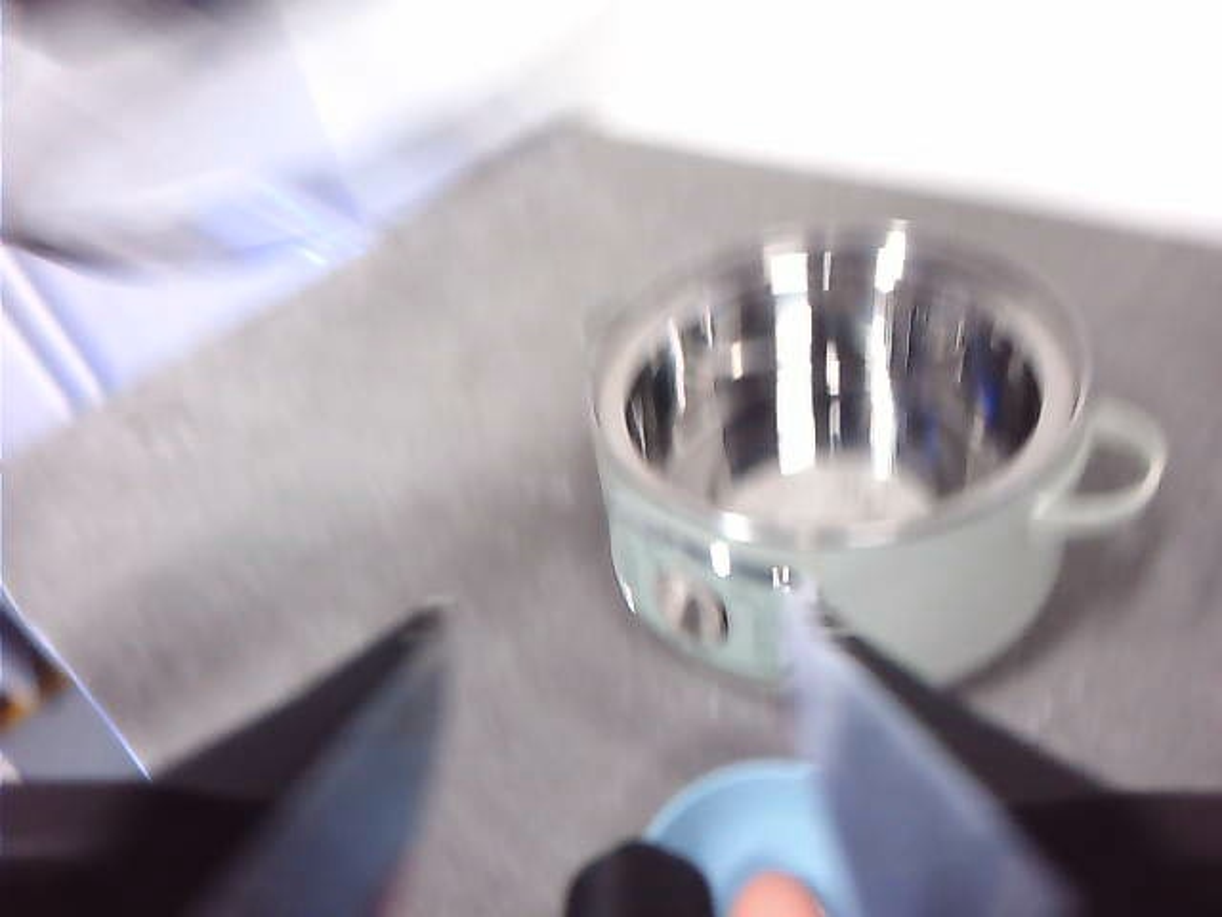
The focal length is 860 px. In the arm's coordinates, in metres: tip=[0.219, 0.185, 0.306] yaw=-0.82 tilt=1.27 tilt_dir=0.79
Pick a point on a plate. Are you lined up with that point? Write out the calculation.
Plate: pixel (716, 828)
Spot straight below the gripper: below the image
Gap right in the image ≈ 0.011 m
Gap up in the image ≈ 0.102 m
Image right, in the arm's axes = (cos(yaw), sin(yaw)) = (cos(-0.82), sin(-0.82)) = (0.682, -0.731)
Image up, in the arm's axes = (-sin(yaw), cos(yaw)) = (0.731, 0.682)
Move = gap right · image right + gap up · image up = 0.011 · (0.682, -0.731) + 0.102 · (0.731, 0.682) = (0.082, 0.062) m
Target = tip + move = (0.219, 0.185) + (0.082, 0.062) = (0.301, 0.247) m
Length of the move = √(0.082² + 0.062²) = 0.103 m
Lined up (within 0.02 m)? 0.103 ≥ 0.02, so no
